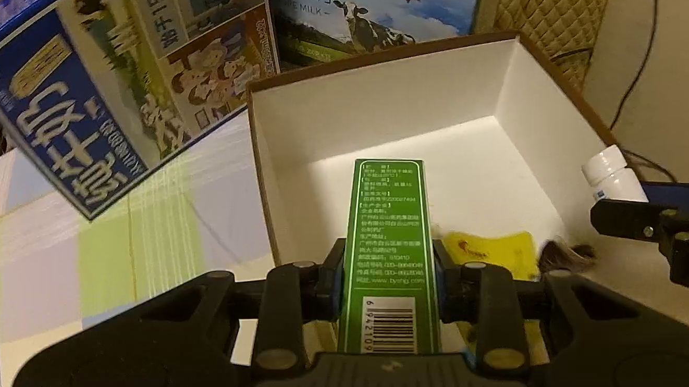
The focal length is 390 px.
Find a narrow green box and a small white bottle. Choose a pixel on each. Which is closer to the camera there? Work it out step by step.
Narrow green box: at (390, 308), depth ≈ 11.2 cm
Small white bottle: at (607, 172), depth ≈ 18.1 cm
Compare the depths: 11.2 < 18.1
Closer to the camera: narrow green box
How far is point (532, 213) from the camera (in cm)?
35.1
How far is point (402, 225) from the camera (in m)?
0.133
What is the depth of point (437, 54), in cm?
32.2
